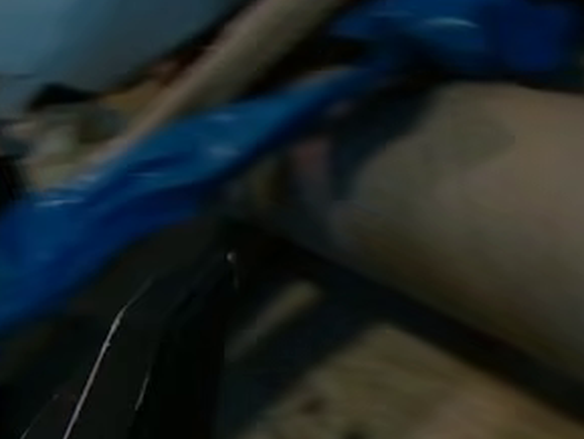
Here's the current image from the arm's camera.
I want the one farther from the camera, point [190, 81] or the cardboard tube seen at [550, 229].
point [190, 81]
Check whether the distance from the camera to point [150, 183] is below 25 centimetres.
yes
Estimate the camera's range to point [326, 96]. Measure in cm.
approx. 13.2 centimetres
